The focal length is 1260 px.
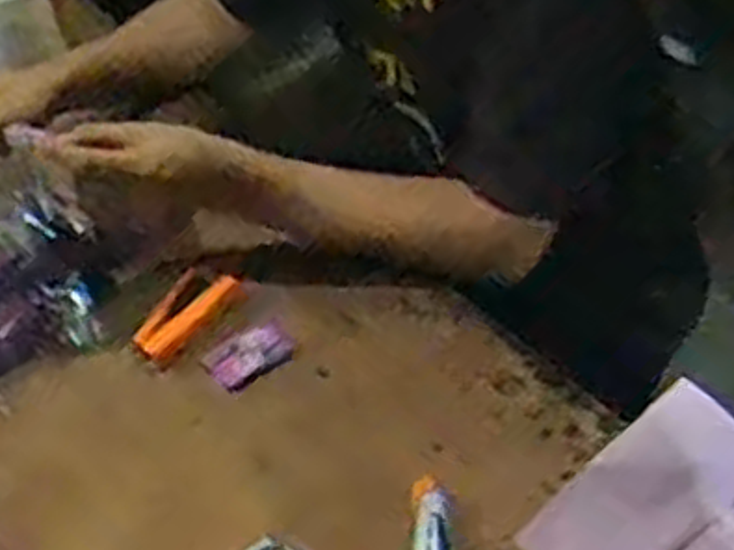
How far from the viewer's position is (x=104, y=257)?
1.11m

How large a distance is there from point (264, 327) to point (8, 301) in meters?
0.21

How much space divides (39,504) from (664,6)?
626mm

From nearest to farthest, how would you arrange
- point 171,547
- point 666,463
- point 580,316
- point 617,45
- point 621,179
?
point 666,463 → point 171,547 → point 617,45 → point 621,179 → point 580,316

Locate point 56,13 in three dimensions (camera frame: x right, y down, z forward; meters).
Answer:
(-0.300, -0.252, 1.256)

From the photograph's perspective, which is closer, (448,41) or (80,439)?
(80,439)

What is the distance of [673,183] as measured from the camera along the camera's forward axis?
4.010 feet

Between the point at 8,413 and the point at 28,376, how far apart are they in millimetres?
35

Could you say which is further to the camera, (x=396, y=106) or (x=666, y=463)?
(x=396, y=106)

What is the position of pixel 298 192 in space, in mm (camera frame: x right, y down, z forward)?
(-55, -66, 1019)

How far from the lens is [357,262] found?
3.435ft

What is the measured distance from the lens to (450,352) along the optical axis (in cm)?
95.5

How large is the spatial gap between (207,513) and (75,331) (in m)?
0.21

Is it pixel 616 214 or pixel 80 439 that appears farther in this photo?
pixel 616 214

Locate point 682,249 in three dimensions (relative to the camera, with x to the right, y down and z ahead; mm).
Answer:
(331, -26, 1304)

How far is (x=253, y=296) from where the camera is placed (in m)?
1.02

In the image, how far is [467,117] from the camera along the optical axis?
3.988 feet

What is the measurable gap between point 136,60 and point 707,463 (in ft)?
2.46

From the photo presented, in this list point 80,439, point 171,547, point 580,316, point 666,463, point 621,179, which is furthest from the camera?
point 580,316

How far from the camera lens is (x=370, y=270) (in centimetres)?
104.3

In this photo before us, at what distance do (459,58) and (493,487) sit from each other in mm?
438

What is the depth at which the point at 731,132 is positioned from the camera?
1153mm

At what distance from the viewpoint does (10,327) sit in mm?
1011
